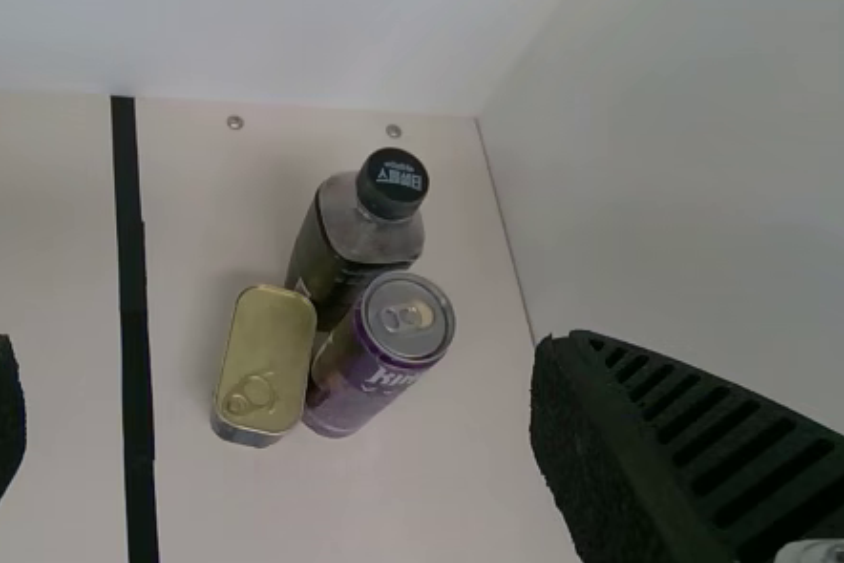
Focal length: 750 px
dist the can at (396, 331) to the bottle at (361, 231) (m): 0.08
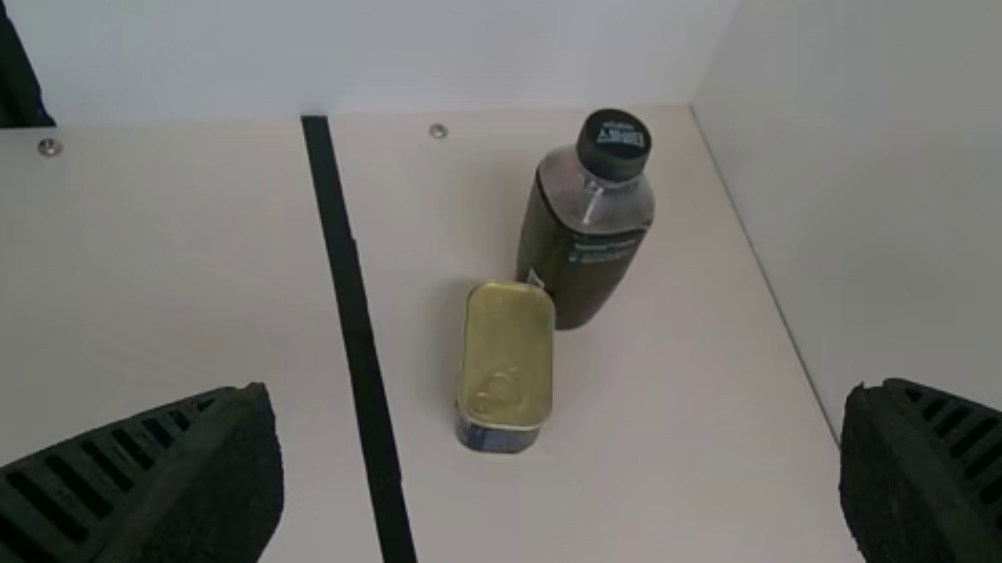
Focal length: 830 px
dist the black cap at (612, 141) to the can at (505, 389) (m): 0.16
